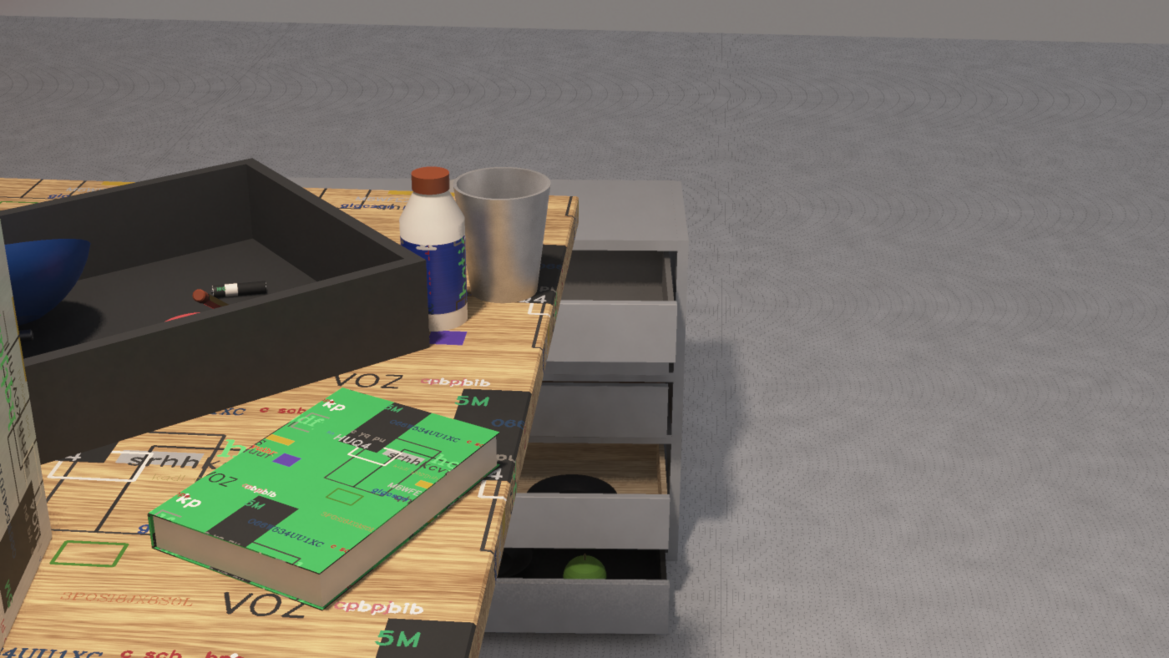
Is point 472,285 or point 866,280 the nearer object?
point 472,285

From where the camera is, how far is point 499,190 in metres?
1.342

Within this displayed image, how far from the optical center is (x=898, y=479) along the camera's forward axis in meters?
2.726

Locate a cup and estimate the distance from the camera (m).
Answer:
(503, 230), 1.281 m

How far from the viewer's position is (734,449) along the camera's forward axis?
2819mm

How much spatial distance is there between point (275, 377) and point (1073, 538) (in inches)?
69.34

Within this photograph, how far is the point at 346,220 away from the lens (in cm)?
128.4

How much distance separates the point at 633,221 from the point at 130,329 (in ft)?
3.821

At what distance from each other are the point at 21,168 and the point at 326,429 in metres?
3.427

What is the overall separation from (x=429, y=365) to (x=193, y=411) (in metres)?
0.185

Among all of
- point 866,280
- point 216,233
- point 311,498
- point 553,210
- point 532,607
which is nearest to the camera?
point 311,498

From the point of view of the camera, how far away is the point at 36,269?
1.156 meters

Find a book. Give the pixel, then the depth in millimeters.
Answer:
(325, 496), 984 millimeters

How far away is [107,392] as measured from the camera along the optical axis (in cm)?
108.1

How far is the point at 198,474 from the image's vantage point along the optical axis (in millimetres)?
1059

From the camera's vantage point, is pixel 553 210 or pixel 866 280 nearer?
pixel 553 210

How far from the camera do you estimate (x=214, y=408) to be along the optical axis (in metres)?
1.138

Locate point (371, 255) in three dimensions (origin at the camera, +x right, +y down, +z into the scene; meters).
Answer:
(-0.170, -0.058, 1.253)

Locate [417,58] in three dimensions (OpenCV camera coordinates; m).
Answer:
(-0.555, -0.898, 5.195)
